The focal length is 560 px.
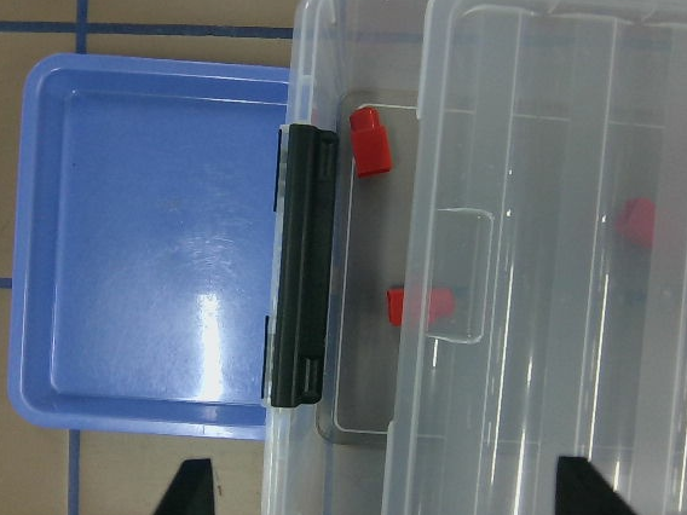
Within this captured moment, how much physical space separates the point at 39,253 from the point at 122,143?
12.6 cm

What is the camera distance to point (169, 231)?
52.7cm

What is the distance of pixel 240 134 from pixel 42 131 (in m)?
0.177

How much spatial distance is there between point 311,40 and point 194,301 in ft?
0.902

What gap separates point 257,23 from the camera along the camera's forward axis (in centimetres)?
52.9

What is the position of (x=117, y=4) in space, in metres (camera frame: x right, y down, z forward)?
(-0.213, -0.240, 0.529)

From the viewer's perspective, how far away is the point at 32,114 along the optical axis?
50.5cm

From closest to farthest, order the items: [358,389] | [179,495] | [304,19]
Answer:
[179,495] → [304,19] → [358,389]

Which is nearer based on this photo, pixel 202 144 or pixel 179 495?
pixel 179 495

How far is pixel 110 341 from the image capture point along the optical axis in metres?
0.527

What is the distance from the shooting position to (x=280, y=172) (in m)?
0.358

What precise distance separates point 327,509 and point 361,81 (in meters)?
0.400

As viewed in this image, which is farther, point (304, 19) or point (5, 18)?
point (5, 18)

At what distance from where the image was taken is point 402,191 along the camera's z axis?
52.1cm

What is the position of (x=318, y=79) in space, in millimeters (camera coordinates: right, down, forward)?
(-16, -116, 365)

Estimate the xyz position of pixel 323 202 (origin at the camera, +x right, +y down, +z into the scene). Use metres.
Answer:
(-0.013, -0.035, 0.359)

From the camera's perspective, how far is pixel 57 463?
20.87 inches

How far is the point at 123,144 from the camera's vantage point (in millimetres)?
527

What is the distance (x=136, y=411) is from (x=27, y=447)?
117 millimetres

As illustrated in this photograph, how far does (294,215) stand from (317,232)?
18 millimetres

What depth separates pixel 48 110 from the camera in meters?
0.514

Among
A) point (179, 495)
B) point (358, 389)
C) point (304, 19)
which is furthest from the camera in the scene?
point (358, 389)

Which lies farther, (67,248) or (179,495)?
(67,248)
